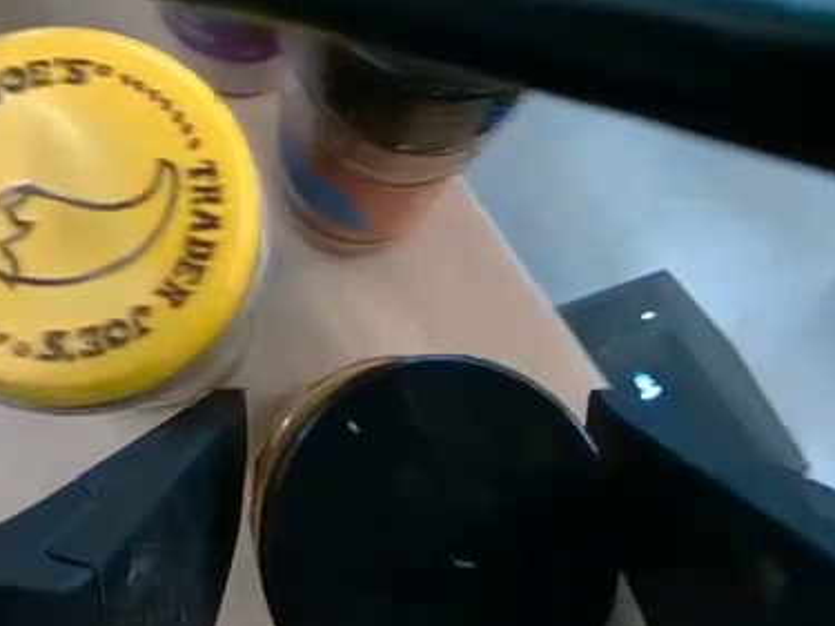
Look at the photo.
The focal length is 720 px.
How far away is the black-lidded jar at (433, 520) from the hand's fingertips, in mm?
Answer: Approx. 26 mm.
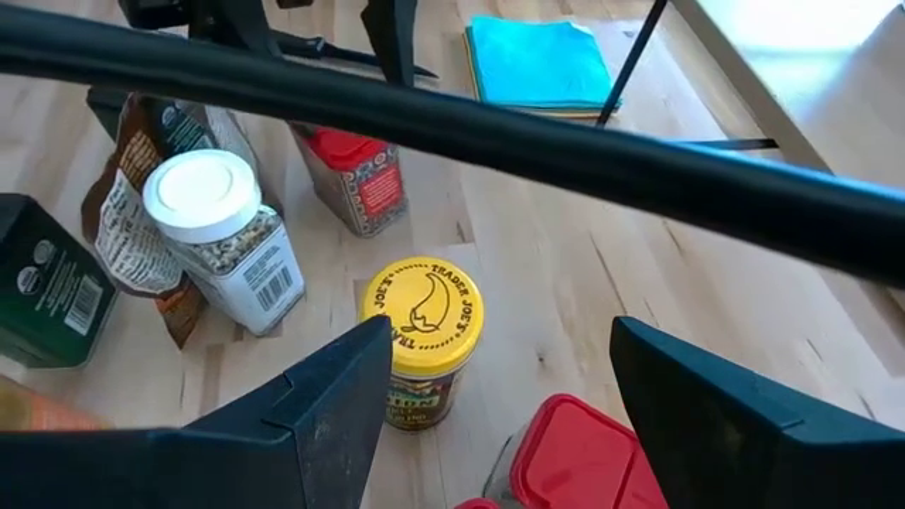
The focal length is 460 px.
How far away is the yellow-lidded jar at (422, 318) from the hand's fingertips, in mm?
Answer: Approx. 69 mm.
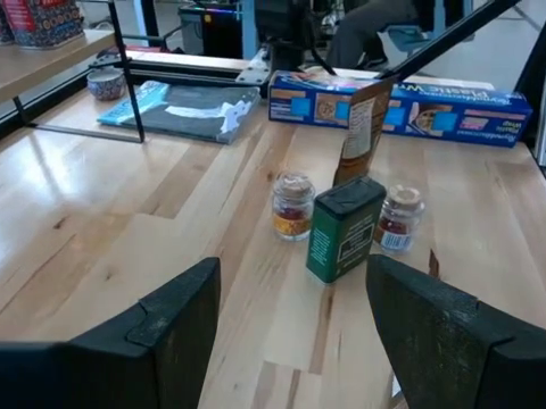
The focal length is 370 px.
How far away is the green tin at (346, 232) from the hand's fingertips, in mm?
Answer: Approx. 192 mm.
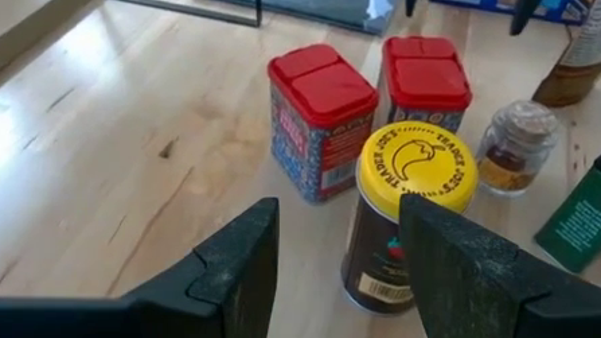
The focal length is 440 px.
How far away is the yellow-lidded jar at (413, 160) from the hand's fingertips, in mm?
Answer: Approx. 82 mm.
